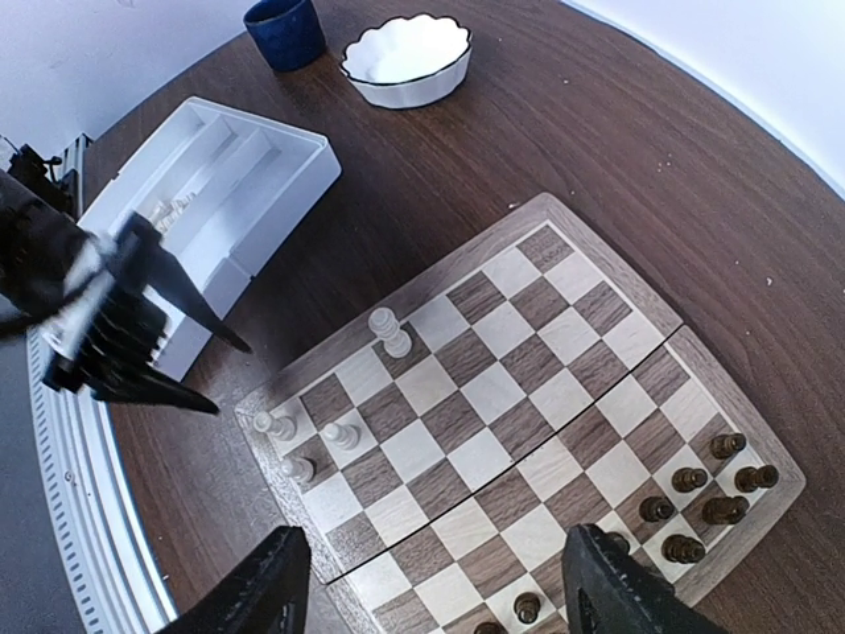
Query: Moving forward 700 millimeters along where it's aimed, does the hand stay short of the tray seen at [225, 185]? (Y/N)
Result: N.
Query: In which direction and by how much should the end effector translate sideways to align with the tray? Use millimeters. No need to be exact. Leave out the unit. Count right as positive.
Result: -210
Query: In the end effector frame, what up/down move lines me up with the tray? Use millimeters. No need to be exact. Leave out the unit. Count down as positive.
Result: -41
